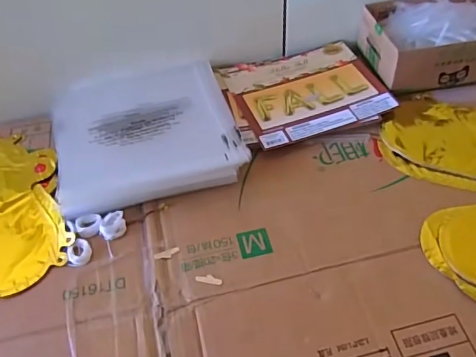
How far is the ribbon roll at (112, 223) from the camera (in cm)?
50.8
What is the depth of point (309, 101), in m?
0.622
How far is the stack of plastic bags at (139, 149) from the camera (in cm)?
59.6
